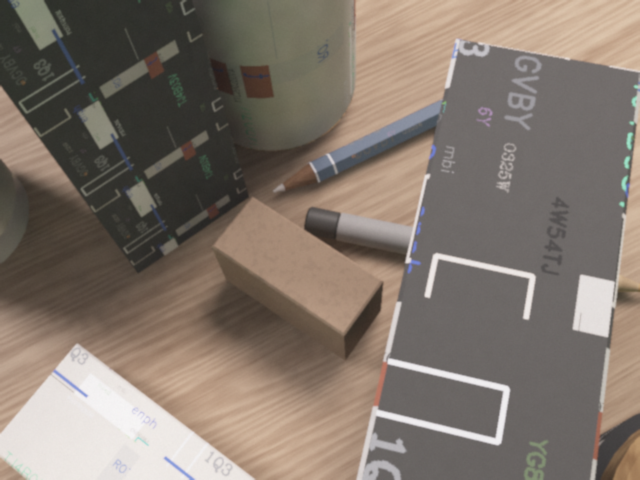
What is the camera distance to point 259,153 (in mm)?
356

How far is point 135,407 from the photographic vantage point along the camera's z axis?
281 mm

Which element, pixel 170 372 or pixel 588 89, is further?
pixel 170 372

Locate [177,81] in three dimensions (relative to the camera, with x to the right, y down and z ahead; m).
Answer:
(-0.045, -0.050, 0.253)

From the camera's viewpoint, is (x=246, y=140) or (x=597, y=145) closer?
(x=597, y=145)

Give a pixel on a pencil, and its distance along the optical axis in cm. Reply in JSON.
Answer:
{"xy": [364, 147], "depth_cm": 34.4}

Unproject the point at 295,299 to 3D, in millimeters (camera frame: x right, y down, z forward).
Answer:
(-9, 21, 290)

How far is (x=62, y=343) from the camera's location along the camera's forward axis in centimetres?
32.7

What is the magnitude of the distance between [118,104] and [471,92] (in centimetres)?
12.7

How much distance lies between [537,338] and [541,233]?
0.019 metres

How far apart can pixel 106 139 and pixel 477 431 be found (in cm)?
16.5

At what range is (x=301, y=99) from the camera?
1.047 ft

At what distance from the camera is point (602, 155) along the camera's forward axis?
148 mm

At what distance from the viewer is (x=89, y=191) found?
0.879 ft

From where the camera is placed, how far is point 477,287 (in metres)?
0.139

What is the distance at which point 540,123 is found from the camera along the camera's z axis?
15.1 centimetres

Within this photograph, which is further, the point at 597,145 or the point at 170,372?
the point at 170,372

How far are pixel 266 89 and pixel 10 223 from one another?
122mm
